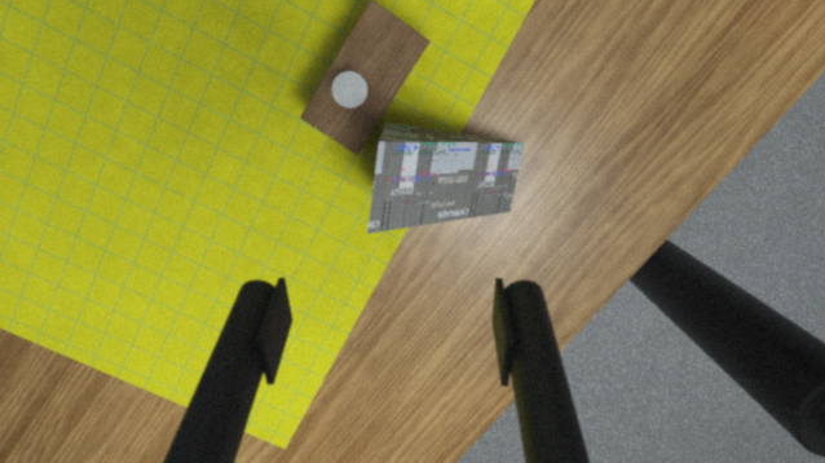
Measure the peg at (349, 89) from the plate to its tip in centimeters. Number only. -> 1
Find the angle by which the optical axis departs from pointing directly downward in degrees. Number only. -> 17
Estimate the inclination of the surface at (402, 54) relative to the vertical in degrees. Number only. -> 90
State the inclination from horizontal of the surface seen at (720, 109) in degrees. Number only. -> 0
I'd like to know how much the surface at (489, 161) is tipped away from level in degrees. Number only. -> 45
